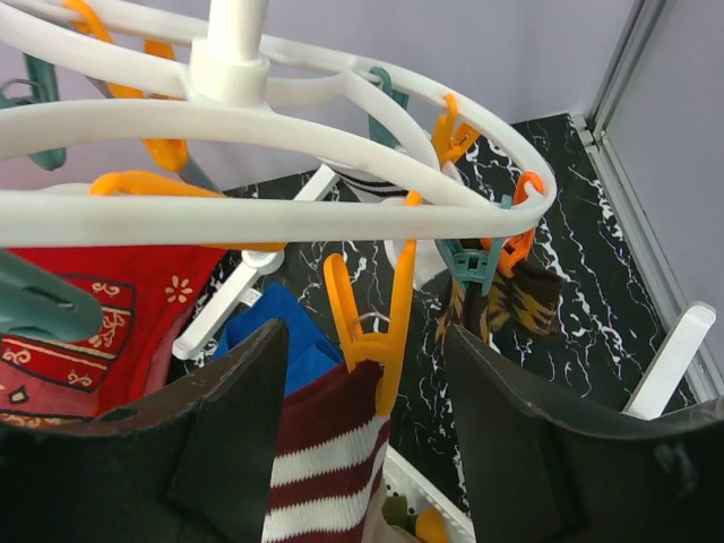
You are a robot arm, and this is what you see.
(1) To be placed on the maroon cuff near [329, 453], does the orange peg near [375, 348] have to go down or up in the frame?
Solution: down
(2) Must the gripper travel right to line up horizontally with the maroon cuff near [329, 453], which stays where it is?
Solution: Nope
